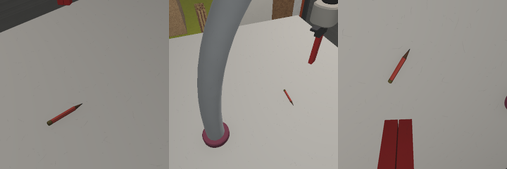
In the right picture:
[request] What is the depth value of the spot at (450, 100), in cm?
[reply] about 41.1cm
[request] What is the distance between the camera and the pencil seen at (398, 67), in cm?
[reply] about 34.2cm
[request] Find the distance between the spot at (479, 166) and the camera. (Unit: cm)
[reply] about 57.3cm
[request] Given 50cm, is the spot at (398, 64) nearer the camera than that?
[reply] yep
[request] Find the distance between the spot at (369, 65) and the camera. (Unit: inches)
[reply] about 13.5in
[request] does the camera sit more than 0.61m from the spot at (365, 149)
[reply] nope
